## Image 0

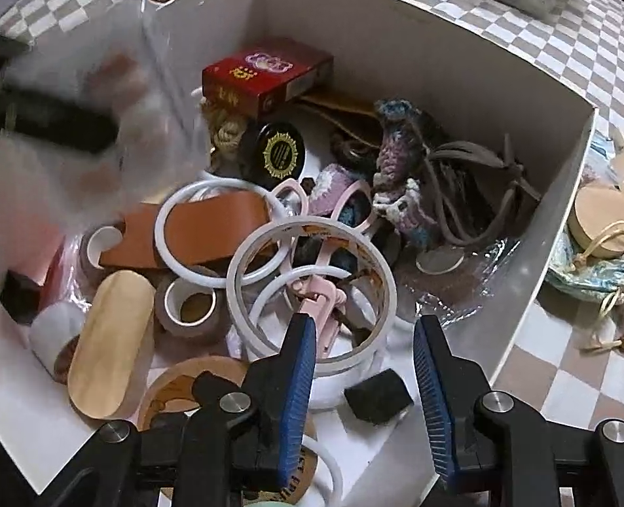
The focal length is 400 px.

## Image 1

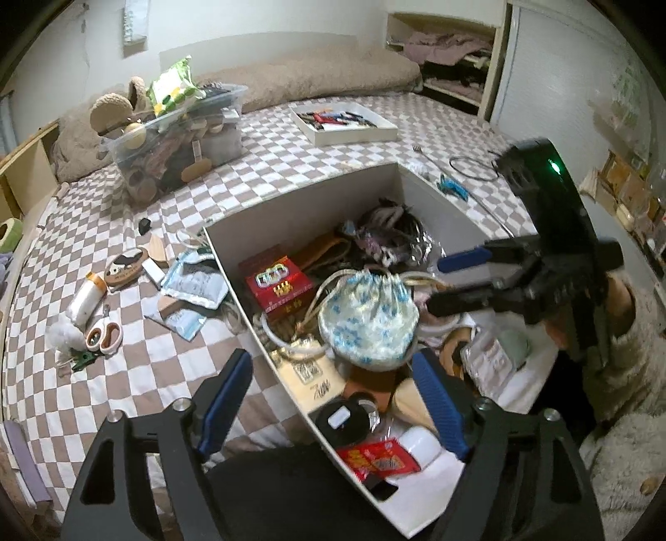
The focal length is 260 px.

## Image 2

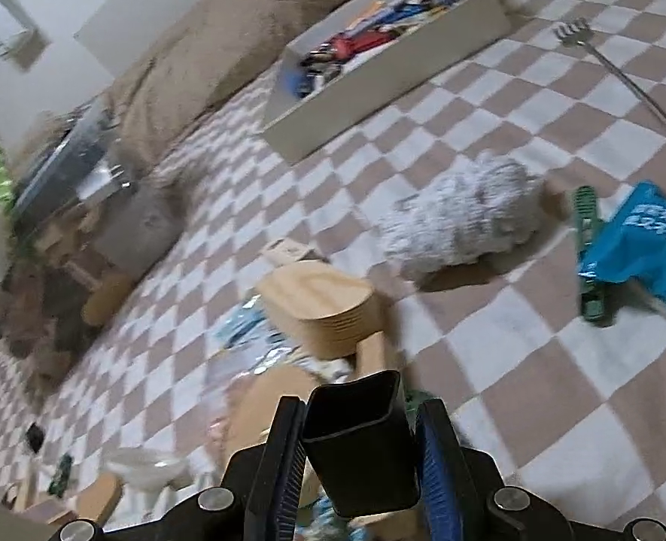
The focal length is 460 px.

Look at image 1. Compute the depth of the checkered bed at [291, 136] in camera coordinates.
0.682 m
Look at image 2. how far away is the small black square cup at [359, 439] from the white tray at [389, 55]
0.373 m
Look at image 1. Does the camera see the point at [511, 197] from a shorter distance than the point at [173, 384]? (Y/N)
N
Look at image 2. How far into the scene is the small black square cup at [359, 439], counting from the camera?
0.101 m
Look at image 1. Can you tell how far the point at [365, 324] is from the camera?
0.254 m
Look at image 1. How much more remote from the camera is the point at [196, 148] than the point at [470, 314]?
0.177 m
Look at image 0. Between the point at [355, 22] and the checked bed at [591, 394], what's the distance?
0.308 m
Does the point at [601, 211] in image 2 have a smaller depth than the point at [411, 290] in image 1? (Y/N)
Y
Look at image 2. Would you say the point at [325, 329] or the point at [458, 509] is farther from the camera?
the point at [325, 329]
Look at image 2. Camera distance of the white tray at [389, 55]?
0.388 m
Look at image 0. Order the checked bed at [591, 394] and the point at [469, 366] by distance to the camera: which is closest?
the point at [469, 366]
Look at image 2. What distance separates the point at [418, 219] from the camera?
0.216 m
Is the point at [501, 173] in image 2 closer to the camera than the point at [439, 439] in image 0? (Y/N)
N
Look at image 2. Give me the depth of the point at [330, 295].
0.232 m
